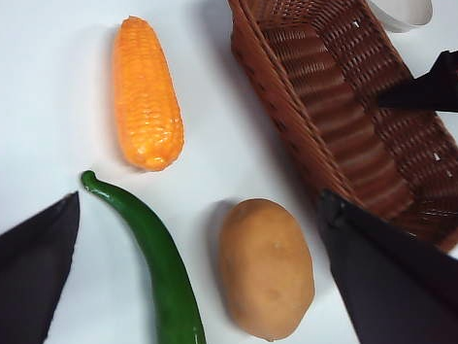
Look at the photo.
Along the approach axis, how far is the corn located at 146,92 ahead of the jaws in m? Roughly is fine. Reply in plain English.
0.20 m from the fingertips.
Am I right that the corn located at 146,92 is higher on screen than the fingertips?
Yes.
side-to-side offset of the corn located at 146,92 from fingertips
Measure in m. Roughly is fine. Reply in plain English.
Around 0.04 m left.
